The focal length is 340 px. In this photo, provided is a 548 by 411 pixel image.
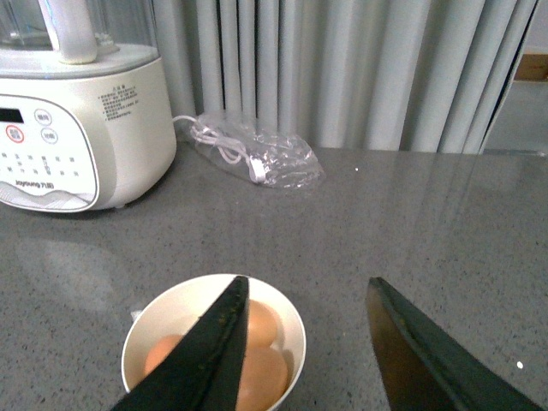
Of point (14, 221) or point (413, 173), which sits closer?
point (14, 221)

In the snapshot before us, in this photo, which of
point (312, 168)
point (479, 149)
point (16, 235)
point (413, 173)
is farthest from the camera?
point (479, 149)

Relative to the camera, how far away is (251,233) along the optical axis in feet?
1.323

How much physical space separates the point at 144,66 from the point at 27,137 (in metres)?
0.146

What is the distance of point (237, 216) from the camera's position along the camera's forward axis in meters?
0.432

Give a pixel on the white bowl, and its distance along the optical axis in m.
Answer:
(167, 312), 0.254 m

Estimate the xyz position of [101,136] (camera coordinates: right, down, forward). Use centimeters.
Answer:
(-18.1, -7.7, 35.4)

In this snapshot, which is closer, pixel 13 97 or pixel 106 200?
pixel 13 97

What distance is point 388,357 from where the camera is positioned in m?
0.085

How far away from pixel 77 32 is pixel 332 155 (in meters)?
0.411

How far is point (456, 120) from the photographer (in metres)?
0.594

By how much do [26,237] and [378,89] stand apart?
1.832ft

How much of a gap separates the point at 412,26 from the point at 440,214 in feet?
0.962

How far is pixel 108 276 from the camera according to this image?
13.21 inches

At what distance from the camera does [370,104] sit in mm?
610

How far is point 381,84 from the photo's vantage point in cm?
57.9

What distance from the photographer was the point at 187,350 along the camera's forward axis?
0.069 metres

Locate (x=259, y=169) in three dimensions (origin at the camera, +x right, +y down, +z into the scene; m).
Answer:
(-0.021, -0.058, 0.489)
